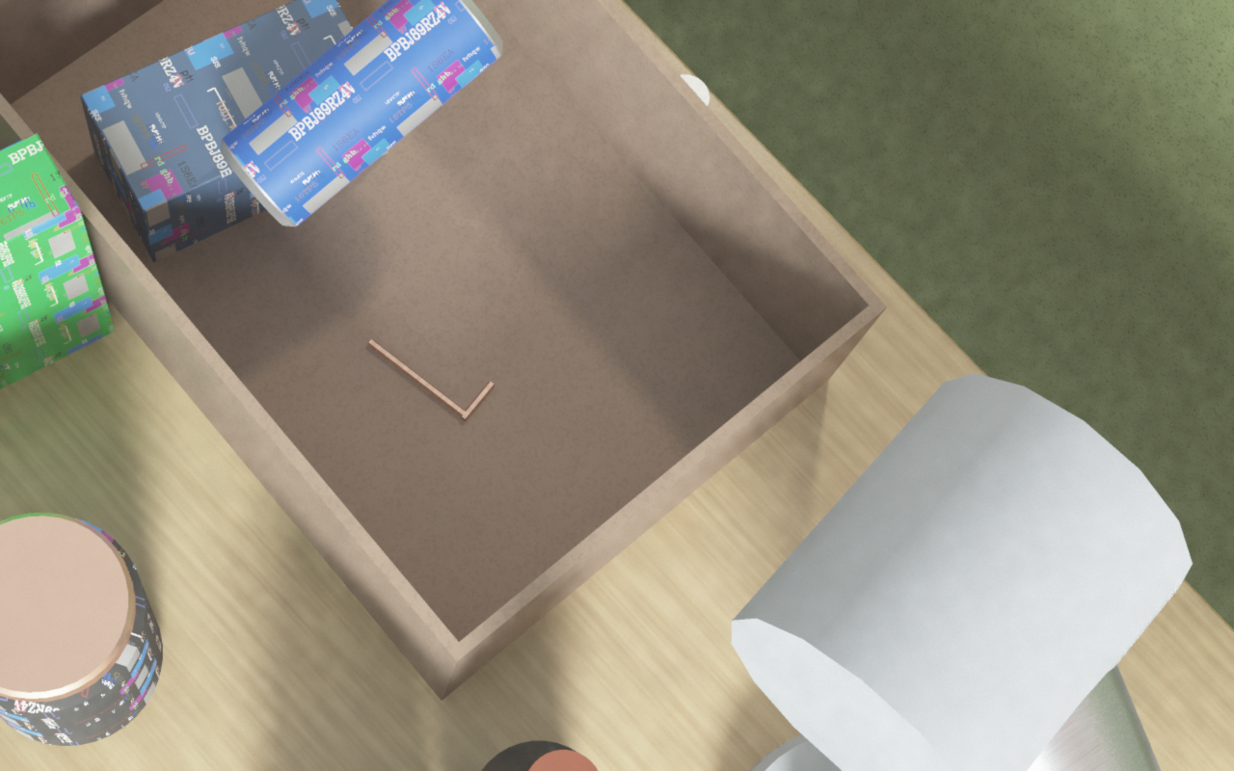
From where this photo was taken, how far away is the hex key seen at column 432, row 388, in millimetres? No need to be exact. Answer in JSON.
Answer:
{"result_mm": 1087}
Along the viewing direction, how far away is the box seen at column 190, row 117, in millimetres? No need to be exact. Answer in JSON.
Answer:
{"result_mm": 1038}
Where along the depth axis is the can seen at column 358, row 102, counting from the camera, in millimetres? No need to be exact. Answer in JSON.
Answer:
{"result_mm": 989}
